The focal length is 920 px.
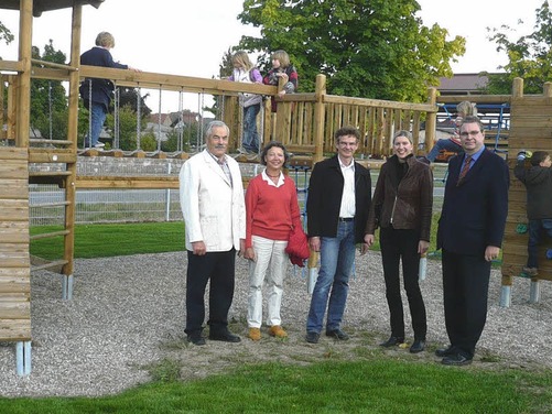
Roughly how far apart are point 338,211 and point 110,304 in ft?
12.1

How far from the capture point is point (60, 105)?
45264 mm

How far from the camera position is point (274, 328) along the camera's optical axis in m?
8.95

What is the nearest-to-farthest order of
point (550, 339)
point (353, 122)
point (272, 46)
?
point (550, 339) < point (353, 122) < point (272, 46)

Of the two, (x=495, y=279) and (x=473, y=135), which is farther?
(x=495, y=279)

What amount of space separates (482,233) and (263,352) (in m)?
2.20

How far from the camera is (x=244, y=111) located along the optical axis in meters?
13.2

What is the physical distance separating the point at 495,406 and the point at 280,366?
1.91m

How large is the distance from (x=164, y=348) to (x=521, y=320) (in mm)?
4426

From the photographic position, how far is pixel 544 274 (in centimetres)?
1117

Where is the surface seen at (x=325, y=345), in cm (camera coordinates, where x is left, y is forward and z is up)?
(-47, 864, -130)

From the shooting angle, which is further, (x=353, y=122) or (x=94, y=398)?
(x=353, y=122)

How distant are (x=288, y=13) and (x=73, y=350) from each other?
2743cm

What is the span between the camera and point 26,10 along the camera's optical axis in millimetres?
9417

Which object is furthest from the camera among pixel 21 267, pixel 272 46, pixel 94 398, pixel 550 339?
pixel 272 46

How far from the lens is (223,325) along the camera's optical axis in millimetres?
8713

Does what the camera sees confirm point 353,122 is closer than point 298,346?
No

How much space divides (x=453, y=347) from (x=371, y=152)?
5478mm

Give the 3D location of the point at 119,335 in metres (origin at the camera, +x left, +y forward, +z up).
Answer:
(1.53, 8.98, -1.26)

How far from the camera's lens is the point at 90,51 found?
38.5ft

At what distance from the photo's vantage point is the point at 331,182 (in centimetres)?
855

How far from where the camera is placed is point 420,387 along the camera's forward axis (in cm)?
688

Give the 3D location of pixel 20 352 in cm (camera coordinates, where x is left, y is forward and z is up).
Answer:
(203, 728, -116)
